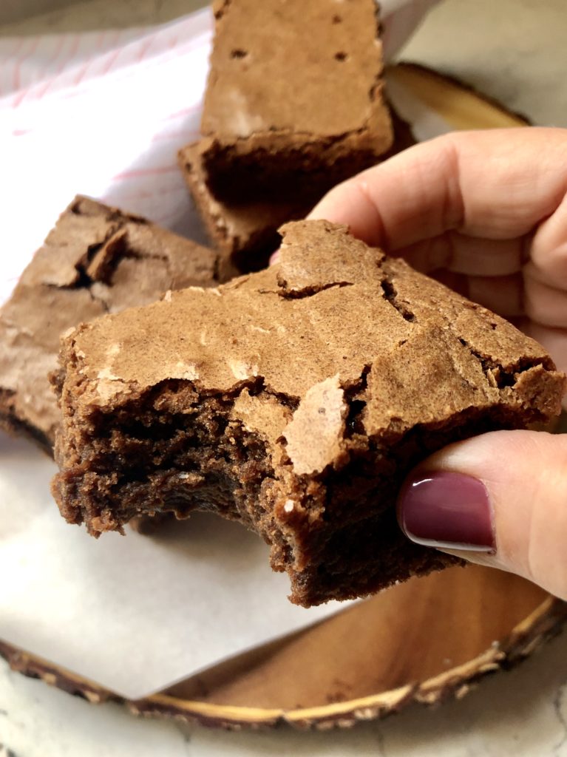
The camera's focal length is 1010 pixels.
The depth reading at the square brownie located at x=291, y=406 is 0.135 m.
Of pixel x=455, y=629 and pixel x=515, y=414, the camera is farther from pixel x=455, y=629.
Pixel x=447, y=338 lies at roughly 0.140 m from the camera.
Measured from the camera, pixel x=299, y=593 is 0.144 m away.
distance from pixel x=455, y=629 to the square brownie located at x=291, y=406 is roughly 0.072 m
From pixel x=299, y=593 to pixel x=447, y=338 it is 0.042 m.
